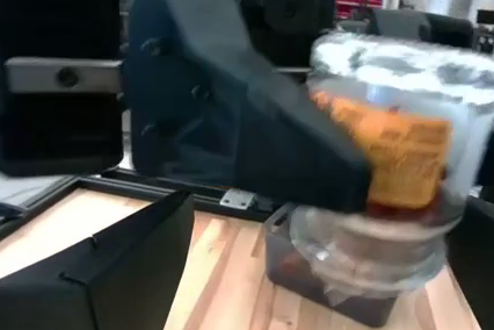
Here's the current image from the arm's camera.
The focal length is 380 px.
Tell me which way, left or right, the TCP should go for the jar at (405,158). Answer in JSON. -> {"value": "right"}
